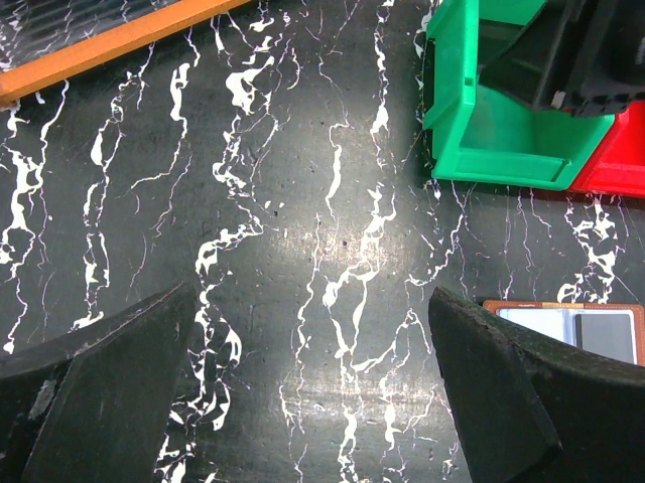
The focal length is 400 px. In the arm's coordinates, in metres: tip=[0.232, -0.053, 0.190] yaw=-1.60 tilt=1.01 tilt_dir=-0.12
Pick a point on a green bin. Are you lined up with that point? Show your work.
Green bin: pixel (489, 140)
Where the gripper would land, going straight down: (285, 295)
Offset right in the picture: about 0.186 m
Offset up in the picture: about 0.142 m
Picture right, in the arm's axes = (cos(yaw), sin(yaw)) = (cos(-1.60), sin(-1.60)) = (-0.029, -1.000)
Picture up, in the arm's axes = (-sin(yaw), cos(yaw)) = (1.000, -0.029)
Move = offset right * picture right + offset up * picture up = 0.186 * (-0.029, -1.000) + 0.142 * (1.000, -0.029) = (0.137, -0.190) m
New position = tip + move = (0.232, -0.053) + (0.137, -0.190) = (0.369, -0.243) m
Distance to move = sqrt(0.137^2 + (-0.190)^2) = 0.234 m
Lined up (within 0.02 m)? 0.234 >= 0.02, so no
